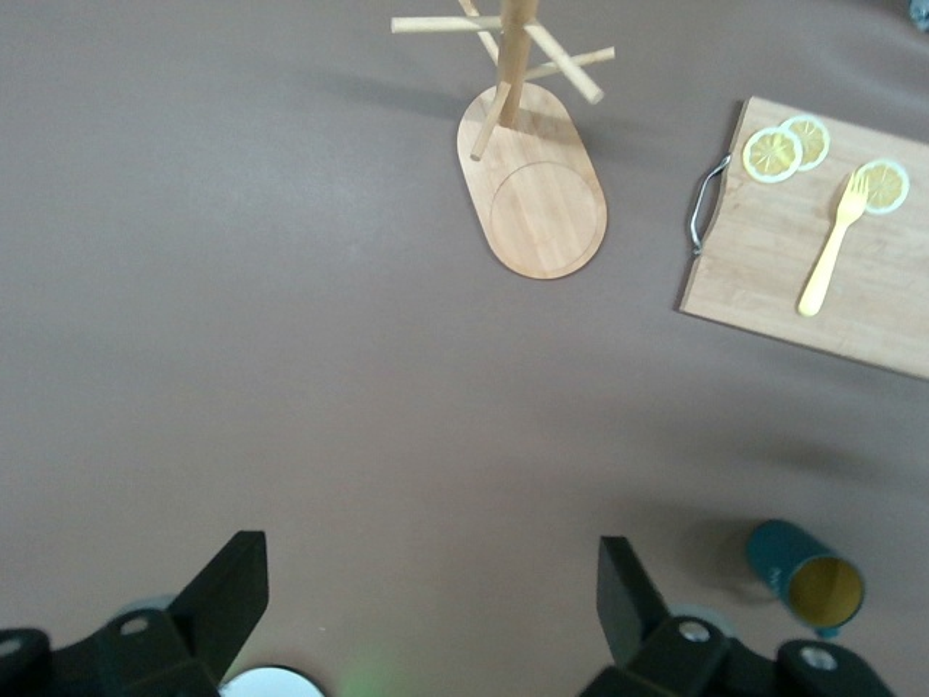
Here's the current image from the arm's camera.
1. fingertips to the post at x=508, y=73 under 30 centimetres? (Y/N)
N.
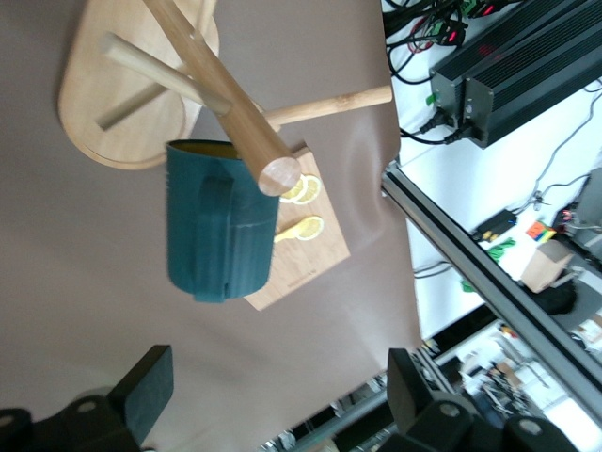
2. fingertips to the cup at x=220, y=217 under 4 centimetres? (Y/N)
N.
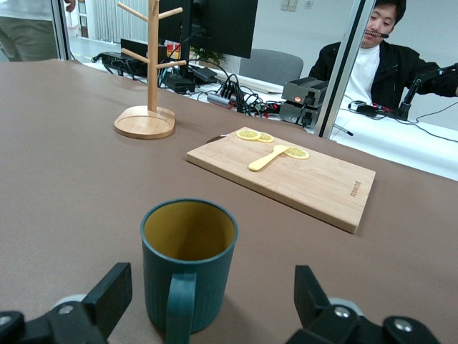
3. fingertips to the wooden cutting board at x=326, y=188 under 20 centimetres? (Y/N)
N.
